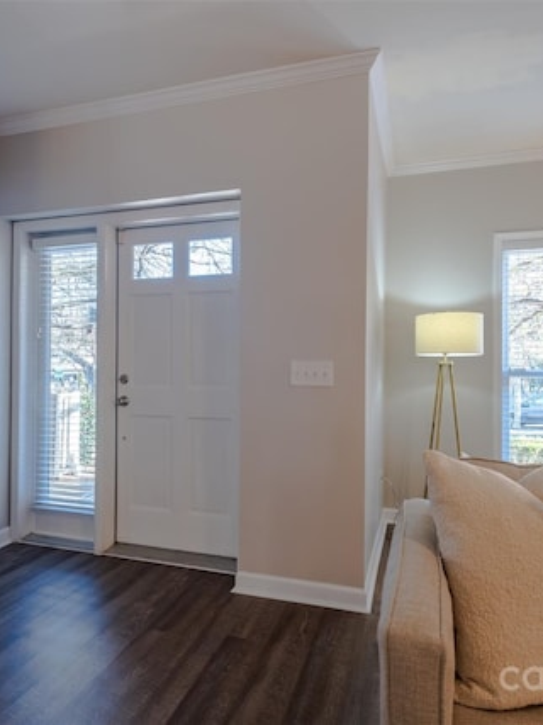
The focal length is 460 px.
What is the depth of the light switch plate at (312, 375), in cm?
235.2
